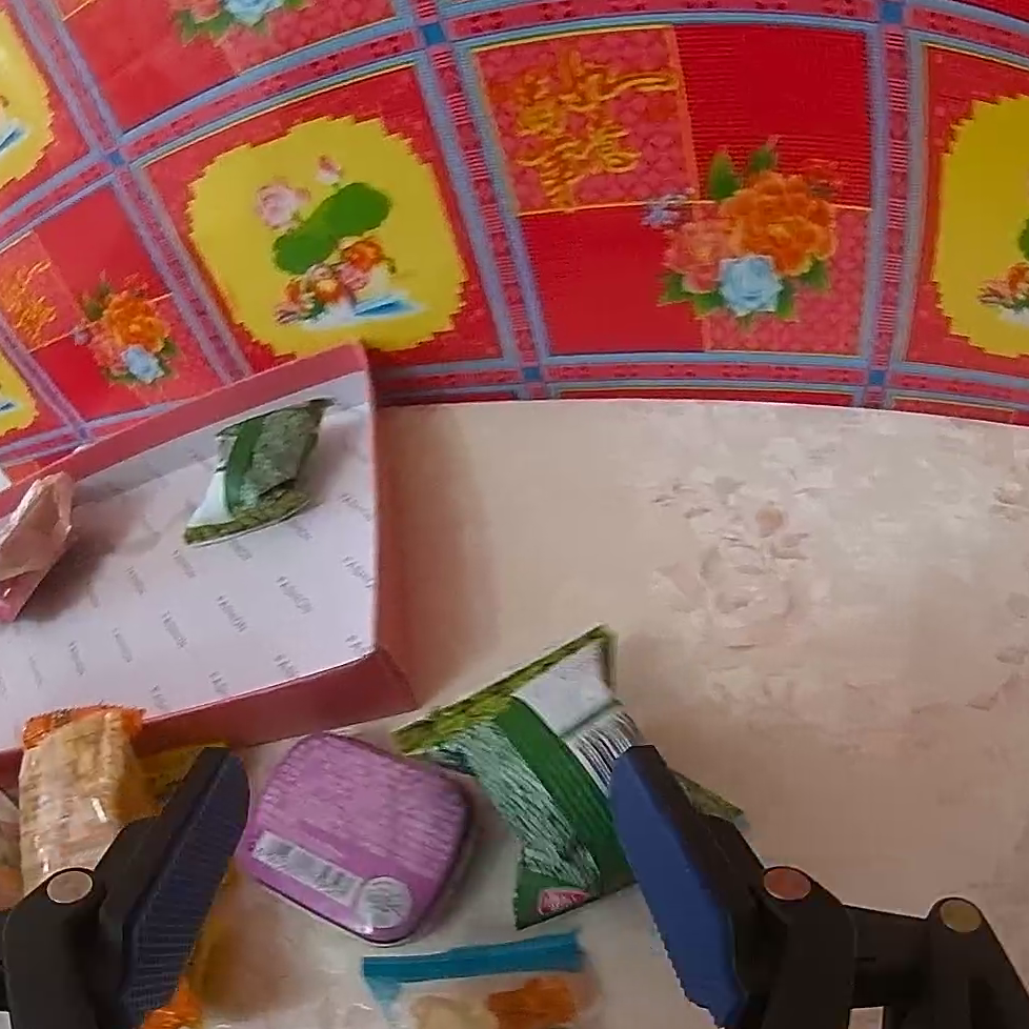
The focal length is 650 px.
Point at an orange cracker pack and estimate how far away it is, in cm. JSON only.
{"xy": [75, 797], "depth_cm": 15.1}
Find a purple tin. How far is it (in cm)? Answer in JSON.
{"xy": [359, 849], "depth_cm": 14.8}
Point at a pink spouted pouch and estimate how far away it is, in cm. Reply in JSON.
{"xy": [21, 544], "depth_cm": 24.9}
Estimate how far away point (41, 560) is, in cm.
25.5
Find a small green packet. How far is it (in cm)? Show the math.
Position in the image: (254, 476)
Edge pixels: (216, 456), (300, 485)
Size in the image = sqrt((300 - 216)^2 + (485 - 456)^2) = 89 px
True size ≈ 3.6 cm
Depth = focal length * true size / size in the image = 650 * 3.6 / 89 = 26.3 cm
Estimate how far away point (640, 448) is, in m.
0.23
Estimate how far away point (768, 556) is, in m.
0.18
